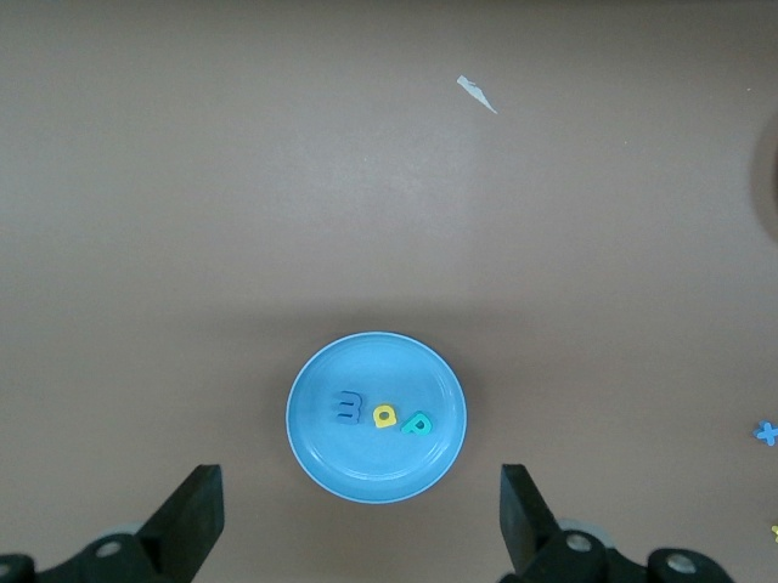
Query: Would you say the blue plate at 327,454 is left or right of the gripper?
Result: left
